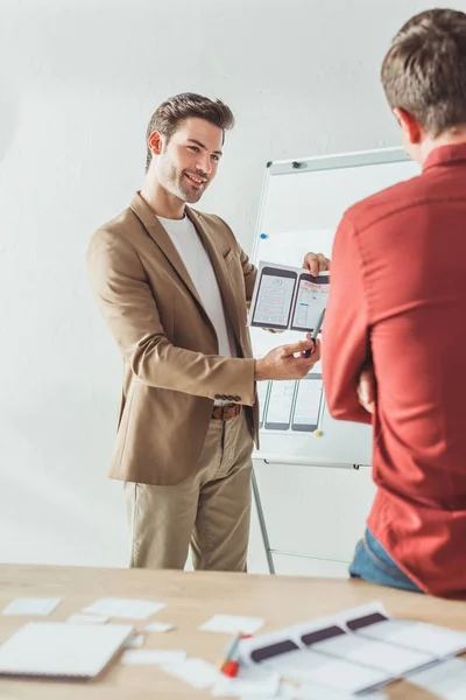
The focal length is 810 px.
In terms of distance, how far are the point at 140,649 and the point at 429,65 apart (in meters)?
0.87

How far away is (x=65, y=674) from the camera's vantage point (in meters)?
1.02

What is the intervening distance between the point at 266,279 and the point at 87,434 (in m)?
1.67

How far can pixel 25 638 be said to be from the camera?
114 cm

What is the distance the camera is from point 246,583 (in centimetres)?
134

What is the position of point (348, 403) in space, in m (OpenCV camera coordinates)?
(0.17, 0.08, 1.21)

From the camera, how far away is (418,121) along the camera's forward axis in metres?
1.11

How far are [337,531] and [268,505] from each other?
0.99 feet

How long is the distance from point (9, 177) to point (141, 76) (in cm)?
75

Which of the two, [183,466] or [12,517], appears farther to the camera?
[12,517]

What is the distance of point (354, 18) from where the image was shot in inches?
124

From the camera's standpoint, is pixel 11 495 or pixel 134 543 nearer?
pixel 134 543

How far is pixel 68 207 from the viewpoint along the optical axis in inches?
141

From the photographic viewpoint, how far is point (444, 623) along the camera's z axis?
1100mm

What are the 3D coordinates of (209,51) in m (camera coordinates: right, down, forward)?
(-0.10, -1.25, 3.38)

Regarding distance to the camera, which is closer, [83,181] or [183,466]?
[183,466]

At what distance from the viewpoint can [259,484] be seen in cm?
337

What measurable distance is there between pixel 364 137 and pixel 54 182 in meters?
1.38

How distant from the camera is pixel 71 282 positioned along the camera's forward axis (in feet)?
11.7

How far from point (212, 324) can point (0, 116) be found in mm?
1971

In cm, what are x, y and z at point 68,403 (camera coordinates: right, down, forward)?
(-74, 24, 360)
